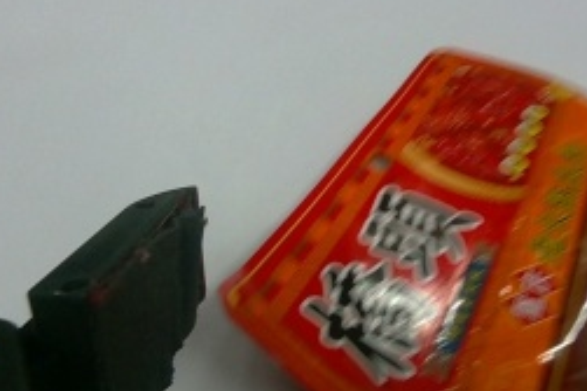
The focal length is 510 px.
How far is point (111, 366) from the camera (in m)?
0.066
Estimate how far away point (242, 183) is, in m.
0.173
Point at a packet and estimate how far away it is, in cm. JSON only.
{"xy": [403, 296], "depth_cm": 14.0}
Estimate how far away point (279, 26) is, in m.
0.236
